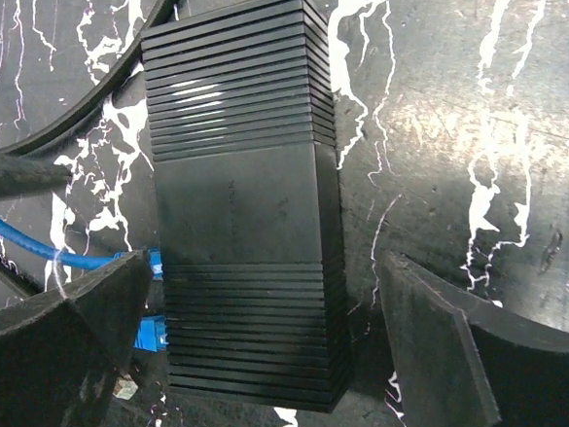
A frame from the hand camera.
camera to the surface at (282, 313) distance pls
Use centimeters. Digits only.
14.3

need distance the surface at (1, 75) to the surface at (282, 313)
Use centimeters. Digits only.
21.0

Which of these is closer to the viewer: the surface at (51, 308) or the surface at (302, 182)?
surface at (51, 308)

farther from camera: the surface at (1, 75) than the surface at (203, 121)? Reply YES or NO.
YES

